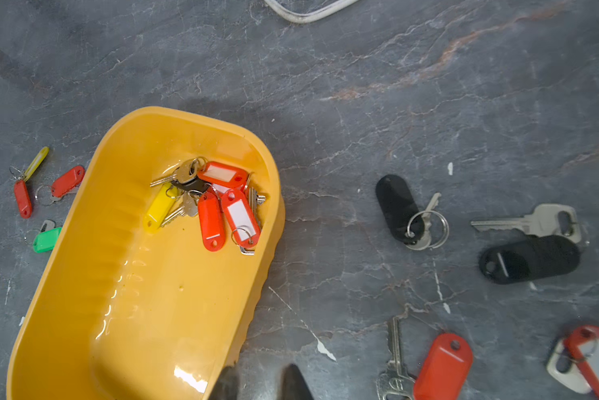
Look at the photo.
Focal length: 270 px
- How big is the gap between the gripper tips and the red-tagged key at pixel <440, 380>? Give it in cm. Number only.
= 14.2
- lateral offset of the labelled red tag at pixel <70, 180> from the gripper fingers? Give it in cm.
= left: 22.5
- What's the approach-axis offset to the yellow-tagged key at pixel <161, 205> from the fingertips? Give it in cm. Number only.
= 17.4
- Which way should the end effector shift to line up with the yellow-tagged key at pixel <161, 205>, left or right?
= left
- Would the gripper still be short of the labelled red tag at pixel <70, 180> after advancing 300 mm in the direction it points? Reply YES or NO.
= NO
